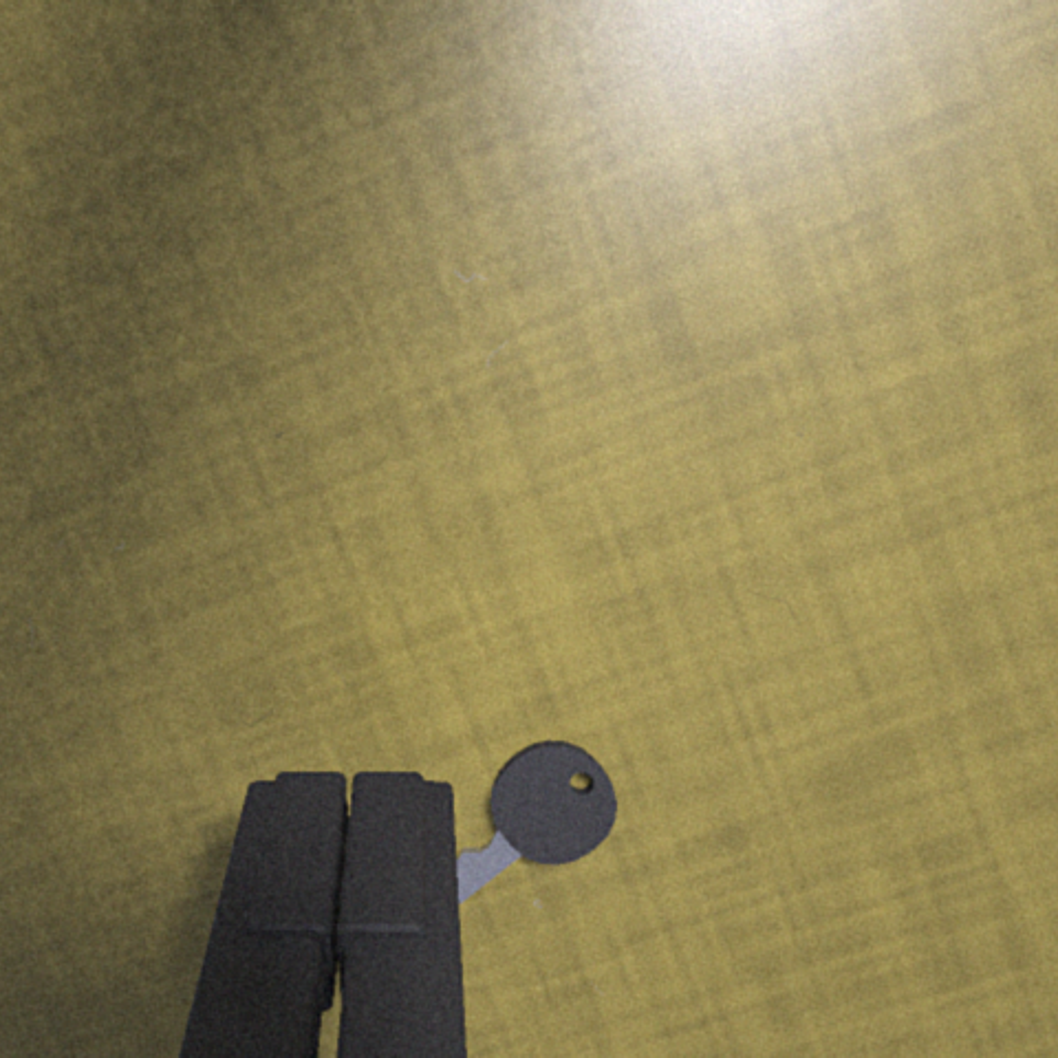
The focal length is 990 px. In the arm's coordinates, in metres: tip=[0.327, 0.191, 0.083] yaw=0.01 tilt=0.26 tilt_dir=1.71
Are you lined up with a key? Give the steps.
Key: at (541, 812)
Where the gripper would land: (372, 724)
Error right in the image ~ 0.029 m
Error up in the image ~ -0.013 m
Image right, in the arm's axes = (cos(yaw), sin(yaw)) = (cos(0.01), sin(0.01)) = (1.000, 0.010)
Image up, in the arm's axes = (-sin(yaw), cos(yaw)) = (-0.010, 1.000)
Move = error right * image right + error up * image up = 0.029 * (1.000, 0.010) + (-0.013) * (-0.010, 1.000) = (0.029, -0.013) m
Goal = tip + move = (0.327, 0.191) + (0.029, -0.013) = (0.356, 0.178) m
Distance to move = sqrt(0.029**2 + (-0.013)**2) = 0.032 m
Lined up (within 0.02 m)? 0.032 >= 0.02, so no
